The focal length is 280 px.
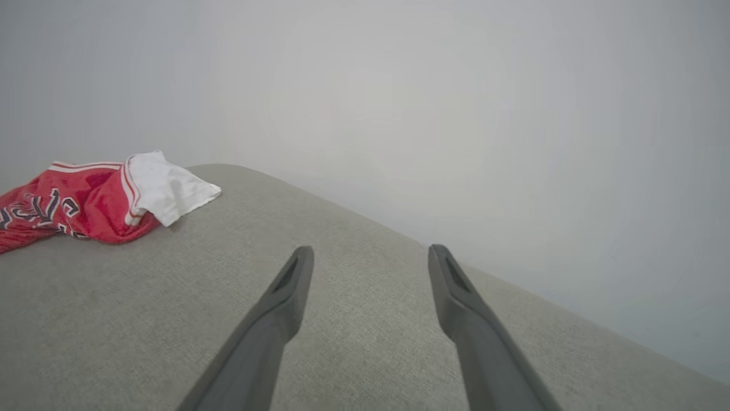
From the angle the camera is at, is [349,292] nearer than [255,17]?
Yes

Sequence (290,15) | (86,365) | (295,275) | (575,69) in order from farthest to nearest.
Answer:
(290,15), (575,69), (86,365), (295,275)

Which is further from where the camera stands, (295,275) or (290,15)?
(290,15)

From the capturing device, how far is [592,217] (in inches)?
15.00

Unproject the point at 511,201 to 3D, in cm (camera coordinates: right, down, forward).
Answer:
(23.0, -0.4, 43.4)

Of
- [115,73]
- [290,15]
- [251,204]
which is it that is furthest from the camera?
[115,73]

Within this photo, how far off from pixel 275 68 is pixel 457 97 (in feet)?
1.24

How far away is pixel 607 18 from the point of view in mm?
300

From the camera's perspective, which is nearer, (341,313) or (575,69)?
(341,313)

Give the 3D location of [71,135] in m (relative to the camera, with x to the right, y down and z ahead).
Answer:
(-0.767, -0.181, 0.696)

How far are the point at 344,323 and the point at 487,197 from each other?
318mm

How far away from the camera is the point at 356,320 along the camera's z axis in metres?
0.26

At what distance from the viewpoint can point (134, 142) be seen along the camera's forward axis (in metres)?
0.79

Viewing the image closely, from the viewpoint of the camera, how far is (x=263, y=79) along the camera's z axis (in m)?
0.59

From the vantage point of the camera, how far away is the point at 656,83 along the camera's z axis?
296 mm

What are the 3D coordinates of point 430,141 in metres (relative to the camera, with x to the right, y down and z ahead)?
(0.113, -0.107, 0.471)

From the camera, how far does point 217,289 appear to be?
0.27m

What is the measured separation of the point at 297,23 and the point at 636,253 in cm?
66.3

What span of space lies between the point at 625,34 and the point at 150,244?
589mm

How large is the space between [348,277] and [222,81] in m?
0.57

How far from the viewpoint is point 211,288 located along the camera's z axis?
0.27 meters

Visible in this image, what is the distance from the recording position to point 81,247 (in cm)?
29.9

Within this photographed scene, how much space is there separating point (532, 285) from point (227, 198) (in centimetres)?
51.4
